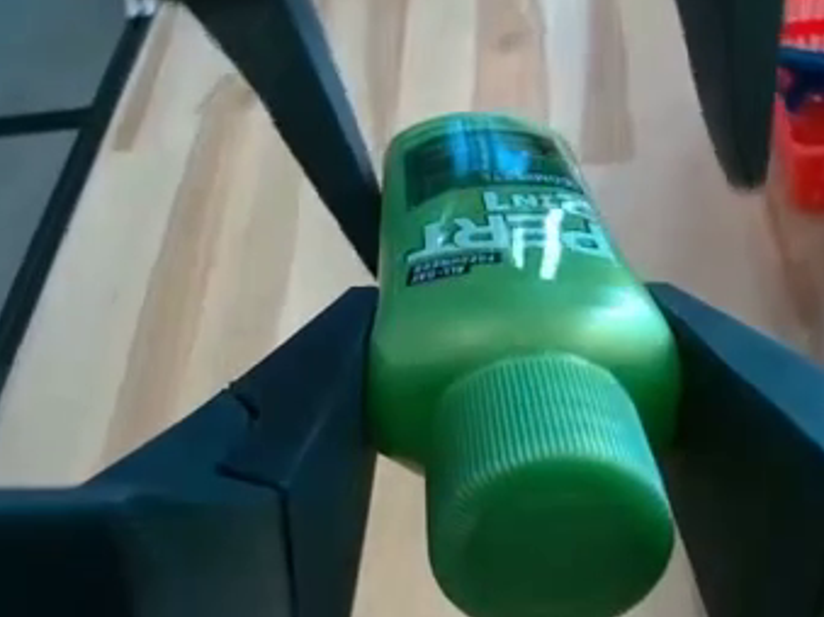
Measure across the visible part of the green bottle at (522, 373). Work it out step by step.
True size ~ 3.4 cm
Opposite edges: (370, 367), (679, 381)
Size in the image = sqrt((679 - 370)**2 + (381 - 367)**2) = 309 px
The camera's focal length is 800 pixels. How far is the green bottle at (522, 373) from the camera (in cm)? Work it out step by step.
Distance = focal length * true size / size in the image = 800 * 3.4 / 309 = 8.8 cm
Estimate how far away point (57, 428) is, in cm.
37.0
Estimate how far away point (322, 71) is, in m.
0.140
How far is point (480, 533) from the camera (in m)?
0.073
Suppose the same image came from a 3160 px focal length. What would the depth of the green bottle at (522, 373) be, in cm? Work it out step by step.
Distance = focal length * true size / size in the image = 3160 * 3.4 / 309 = 34.8 cm
